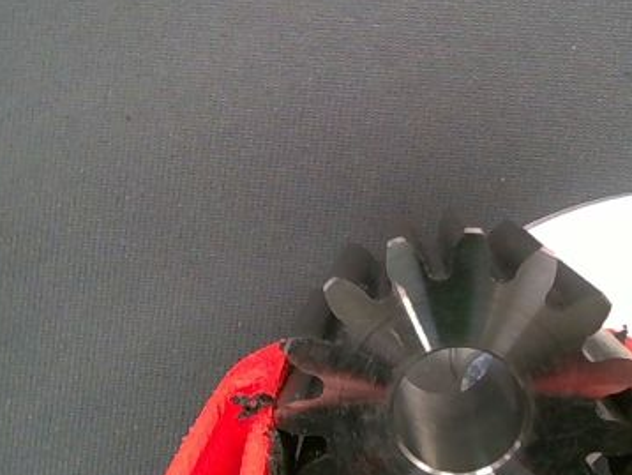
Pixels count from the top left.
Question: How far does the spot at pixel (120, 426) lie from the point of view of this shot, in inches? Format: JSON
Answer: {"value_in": 6.0}

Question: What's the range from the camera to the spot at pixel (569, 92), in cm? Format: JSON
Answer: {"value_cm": 12.8}

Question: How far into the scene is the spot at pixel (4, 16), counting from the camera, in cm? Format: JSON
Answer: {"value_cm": 14.6}

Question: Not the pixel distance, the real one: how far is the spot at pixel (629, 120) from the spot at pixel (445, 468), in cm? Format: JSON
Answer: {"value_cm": 8.5}

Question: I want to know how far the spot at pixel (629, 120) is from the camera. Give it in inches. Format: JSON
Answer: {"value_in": 5.0}

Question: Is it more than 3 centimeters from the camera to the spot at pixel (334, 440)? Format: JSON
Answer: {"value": true}

